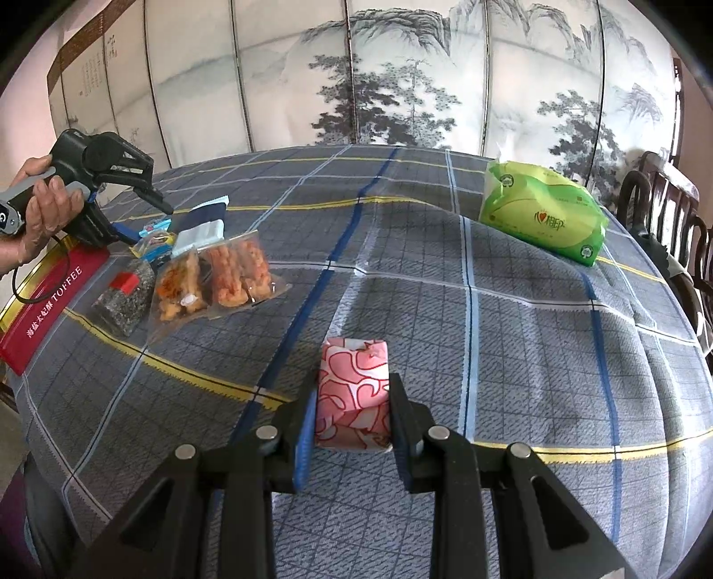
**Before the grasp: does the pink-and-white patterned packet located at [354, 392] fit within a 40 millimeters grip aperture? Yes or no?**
yes

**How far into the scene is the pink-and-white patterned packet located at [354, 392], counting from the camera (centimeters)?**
10.3 centimeters

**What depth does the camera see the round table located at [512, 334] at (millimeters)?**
148 millimeters

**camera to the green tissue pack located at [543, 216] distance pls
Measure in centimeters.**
19.4 centimeters

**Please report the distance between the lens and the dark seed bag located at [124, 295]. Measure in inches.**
6.2 inches

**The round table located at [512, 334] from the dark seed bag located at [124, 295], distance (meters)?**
0.275 meters

